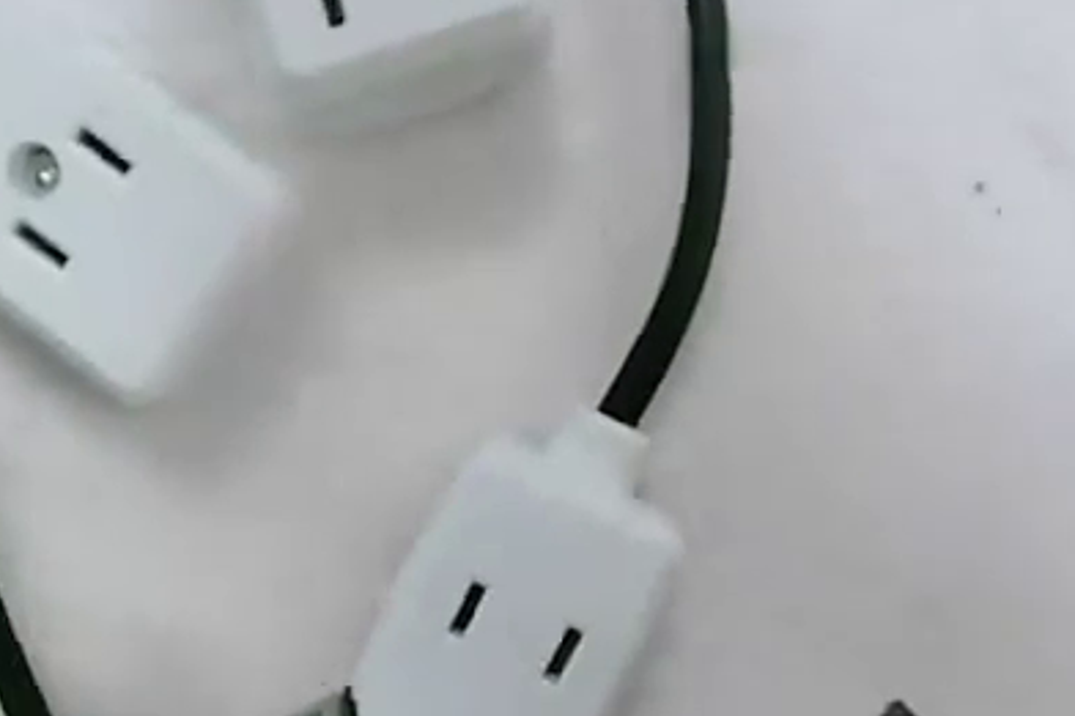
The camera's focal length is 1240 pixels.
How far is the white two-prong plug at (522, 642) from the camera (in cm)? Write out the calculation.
True span ≈ 3.2 cm
Edge pixels: (396, 582), (621, 690)
Span in the image = √((621 − 396)² + (690 − 582)²) = 250 px
Distance from the camera = focal length × true span ÷ span in the image = 1240 × 3.2 ÷ 250 = 15.9 cm
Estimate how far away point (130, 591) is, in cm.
16.8
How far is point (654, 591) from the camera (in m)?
0.155
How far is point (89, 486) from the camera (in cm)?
16.5
